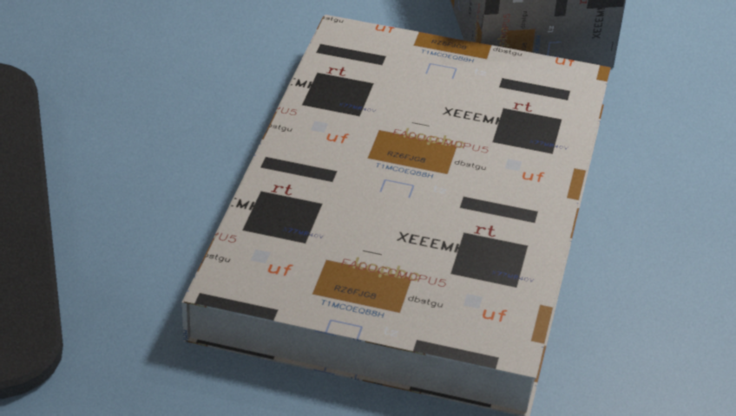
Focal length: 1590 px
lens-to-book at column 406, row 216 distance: 70 cm
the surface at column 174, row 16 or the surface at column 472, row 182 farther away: The surface at column 174, row 16
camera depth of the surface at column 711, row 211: 75 cm
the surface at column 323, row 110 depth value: 75 cm
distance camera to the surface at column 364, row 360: 65 cm
